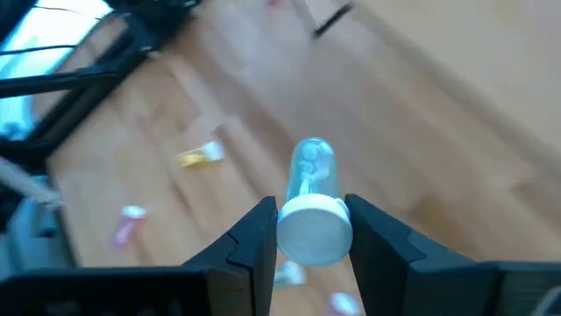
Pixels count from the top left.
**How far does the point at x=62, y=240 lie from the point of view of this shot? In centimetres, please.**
It's 48.4 cm away.

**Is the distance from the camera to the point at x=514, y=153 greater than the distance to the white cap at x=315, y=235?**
yes

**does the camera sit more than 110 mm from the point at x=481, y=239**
yes

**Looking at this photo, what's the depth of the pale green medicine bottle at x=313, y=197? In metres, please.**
It's roughly 0.089 m from the lens.

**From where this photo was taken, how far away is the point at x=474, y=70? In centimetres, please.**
Roughly 30.8 cm.

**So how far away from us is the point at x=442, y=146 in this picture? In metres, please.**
Its depth is about 0.305 m.

